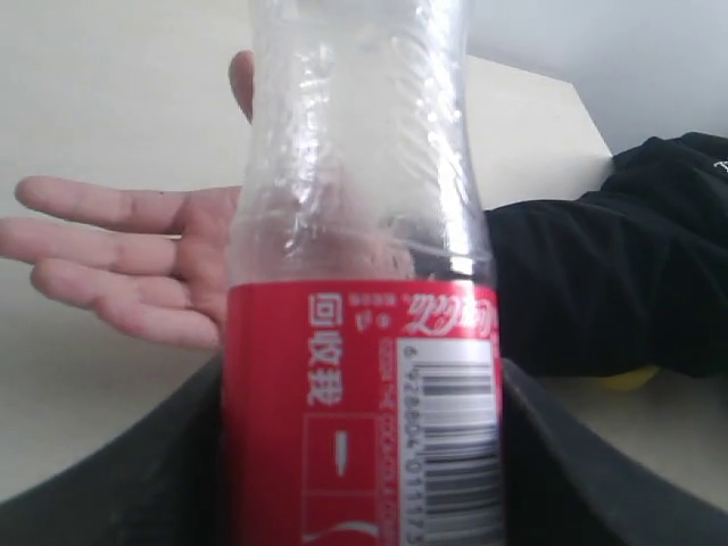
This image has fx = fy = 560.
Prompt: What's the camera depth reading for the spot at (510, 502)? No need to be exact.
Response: approximately 93 mm

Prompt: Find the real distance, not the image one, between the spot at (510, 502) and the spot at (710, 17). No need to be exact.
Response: approximately 841 mm

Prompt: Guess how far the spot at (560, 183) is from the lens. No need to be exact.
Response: approximately 609 mm

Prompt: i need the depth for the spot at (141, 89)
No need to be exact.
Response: approximately 407 mm

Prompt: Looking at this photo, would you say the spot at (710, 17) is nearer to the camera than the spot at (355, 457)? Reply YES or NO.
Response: NO

